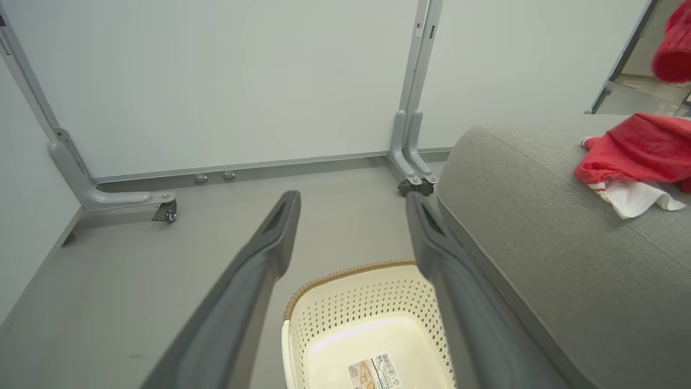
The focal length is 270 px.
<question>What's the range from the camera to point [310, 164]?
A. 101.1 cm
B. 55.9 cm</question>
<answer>A. 101.1 cm</answer>
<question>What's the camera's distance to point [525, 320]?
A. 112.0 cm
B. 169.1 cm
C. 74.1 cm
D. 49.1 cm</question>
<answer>D. 49.1 cm</answer>
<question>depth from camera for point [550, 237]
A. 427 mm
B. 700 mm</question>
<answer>A. 427 mm</answer>
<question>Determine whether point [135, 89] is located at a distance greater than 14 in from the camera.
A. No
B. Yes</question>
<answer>B. Yes</answer>
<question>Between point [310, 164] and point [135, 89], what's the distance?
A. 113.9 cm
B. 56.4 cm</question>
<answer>B. 56.4 cm</answer>
